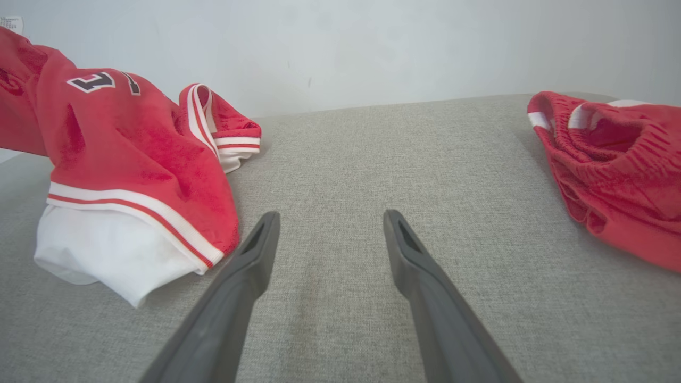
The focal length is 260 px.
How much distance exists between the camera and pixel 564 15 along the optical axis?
36.0 centimetres

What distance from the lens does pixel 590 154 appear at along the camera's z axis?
0.159m

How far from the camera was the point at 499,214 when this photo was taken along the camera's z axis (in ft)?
0.536

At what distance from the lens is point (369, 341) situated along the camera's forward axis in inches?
4.88

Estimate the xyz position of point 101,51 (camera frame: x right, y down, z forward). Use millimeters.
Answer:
(-461, -310, 480)

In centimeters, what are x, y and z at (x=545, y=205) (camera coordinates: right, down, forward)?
(13.1, -0.4, 16.4)

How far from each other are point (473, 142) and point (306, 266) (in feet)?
0.590

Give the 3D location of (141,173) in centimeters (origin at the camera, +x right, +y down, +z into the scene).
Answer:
(-12.7, -2.5, 16.3)

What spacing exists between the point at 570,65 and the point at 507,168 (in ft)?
1.232

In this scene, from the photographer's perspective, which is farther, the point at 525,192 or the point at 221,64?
the point at 221,64

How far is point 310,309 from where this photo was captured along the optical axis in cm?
13.8

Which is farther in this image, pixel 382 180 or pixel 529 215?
pixel 382 180

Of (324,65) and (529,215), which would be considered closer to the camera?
(529,215)

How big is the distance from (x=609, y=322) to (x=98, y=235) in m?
0.268

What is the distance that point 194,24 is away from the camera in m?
0.436

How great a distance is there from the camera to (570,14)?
357mm

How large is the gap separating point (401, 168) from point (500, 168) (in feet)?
0.240

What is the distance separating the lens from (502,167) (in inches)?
7.72

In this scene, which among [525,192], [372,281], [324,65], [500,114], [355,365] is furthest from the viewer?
[324,65]

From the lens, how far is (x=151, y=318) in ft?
0.481

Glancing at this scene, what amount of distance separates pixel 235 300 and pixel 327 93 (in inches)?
18.85

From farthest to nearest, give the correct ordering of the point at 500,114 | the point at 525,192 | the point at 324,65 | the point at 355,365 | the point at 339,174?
the point at 324,65 → the point at 500,114 → the point at 339,174 → the point at 525,192 → the point at 355,365

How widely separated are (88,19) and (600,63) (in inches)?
34.76
